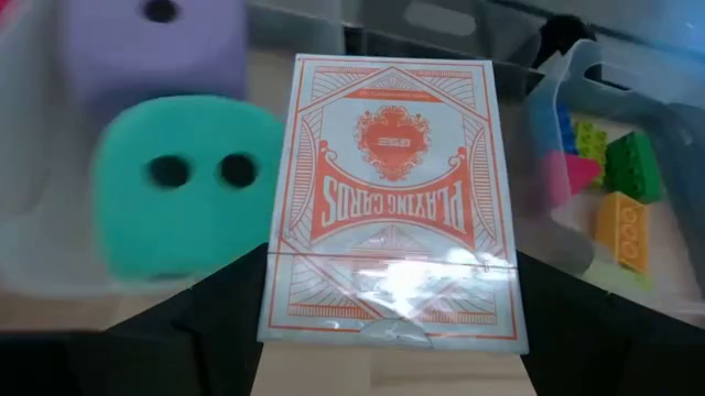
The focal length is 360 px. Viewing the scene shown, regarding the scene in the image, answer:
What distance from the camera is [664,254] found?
325 mm

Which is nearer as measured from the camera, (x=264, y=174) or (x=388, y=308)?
(x=388, y=308)

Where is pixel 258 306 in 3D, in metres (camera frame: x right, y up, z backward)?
(-0.022, -0.025, -0.085)

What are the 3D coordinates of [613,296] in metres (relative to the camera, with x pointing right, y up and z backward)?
(0.054, -0.020, -0.073)

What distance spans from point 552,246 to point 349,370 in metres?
0.15

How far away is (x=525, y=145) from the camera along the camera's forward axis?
289 mm

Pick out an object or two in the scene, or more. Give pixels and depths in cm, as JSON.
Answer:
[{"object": "teal die", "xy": [181, 188], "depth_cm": 14.7}, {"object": "purple die", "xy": [181, 44], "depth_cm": 16.8}]

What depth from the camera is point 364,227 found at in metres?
0.09

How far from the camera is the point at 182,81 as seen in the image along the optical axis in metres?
0.17

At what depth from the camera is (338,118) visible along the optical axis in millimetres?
104

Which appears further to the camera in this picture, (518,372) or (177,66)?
(518,372)

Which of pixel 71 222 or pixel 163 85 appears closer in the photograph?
pixel 163 85

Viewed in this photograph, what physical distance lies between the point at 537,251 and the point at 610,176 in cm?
16.6

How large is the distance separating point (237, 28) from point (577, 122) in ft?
1.05

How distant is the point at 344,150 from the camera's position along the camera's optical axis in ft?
0.33

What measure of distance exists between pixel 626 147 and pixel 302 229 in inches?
14.05

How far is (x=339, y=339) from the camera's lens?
0.277 ft

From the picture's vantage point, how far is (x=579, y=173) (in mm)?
288
